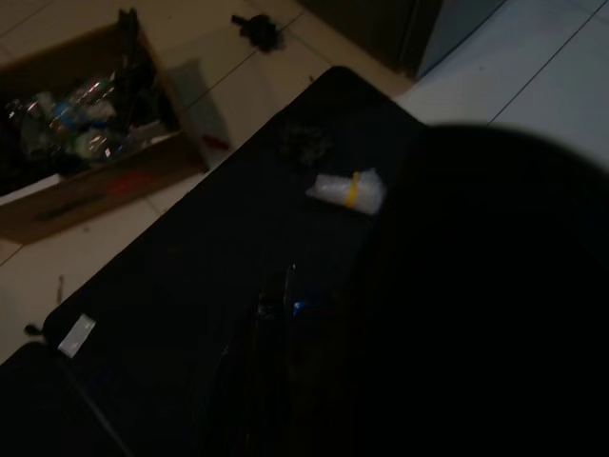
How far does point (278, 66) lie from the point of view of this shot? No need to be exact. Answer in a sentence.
From the look of it, point (278, 66) is 34 inches from the camera.
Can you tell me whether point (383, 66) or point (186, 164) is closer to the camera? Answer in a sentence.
Out of point (383, 66) and point (186, 164), closest to the camera is point (186, 164).
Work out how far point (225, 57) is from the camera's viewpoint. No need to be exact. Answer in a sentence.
Looking through the camera, point (225, 57) is about 34 inches away.
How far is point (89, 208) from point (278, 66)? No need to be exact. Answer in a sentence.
In the real scene, point (89, 208) and point (278, 66) are separated by 19 inches, point to point.
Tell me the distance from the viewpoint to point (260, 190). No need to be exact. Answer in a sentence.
Seen from the camera, point (260, 190) lies at a depth of 30 inches.
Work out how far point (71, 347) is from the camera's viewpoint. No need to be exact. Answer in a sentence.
Point (71, 347) is at a depth of 27 inches.
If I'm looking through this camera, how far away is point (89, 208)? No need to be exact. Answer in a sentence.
From the lens, point (89, 208) is about 29 inches away.
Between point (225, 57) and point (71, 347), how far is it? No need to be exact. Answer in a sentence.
The distance of point (71, 347) from point (225, 57) is about 26 inches.
